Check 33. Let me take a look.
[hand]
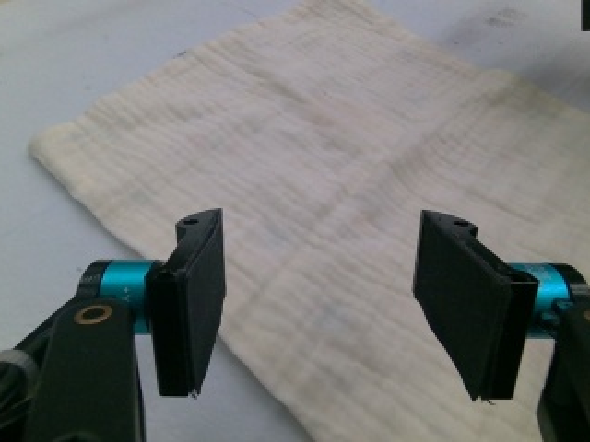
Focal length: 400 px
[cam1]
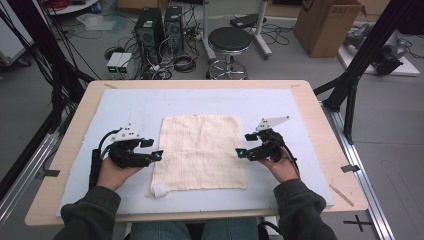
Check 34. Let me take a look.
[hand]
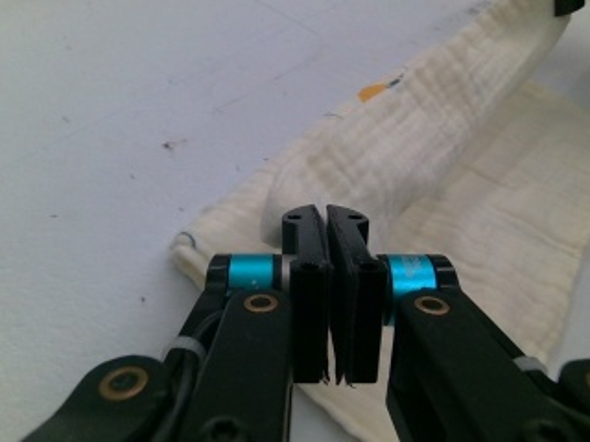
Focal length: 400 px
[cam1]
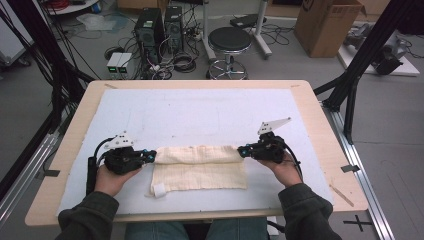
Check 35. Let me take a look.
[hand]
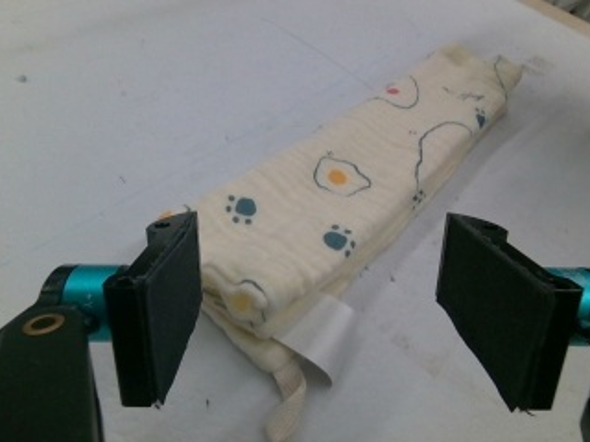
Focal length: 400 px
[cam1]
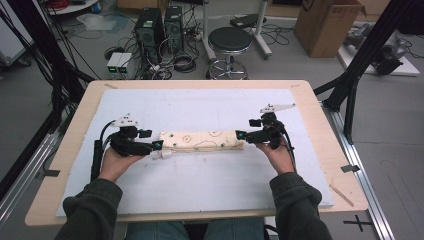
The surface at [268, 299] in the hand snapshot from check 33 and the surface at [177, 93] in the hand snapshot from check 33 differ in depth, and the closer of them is the surface at [268, 299] in the hand snapshot from check 33.
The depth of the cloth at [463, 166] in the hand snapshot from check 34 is 0.242m.
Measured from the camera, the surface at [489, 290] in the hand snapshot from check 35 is 0.086m away.
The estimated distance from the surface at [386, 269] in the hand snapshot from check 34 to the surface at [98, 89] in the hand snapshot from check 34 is 0.219m.
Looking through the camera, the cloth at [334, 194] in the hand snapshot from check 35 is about 0.201m away.
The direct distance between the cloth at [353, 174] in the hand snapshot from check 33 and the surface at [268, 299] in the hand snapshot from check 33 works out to 0.095m.
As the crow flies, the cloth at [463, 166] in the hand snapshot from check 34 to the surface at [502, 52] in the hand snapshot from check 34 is 0.070m.
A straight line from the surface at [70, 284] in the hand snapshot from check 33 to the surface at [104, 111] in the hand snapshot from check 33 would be 0.120m long.
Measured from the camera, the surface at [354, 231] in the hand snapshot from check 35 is 0.182m away.
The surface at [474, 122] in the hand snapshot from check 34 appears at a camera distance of 0.225m.
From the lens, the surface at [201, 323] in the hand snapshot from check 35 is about 0.169m away.
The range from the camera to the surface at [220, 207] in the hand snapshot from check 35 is 0.182m.
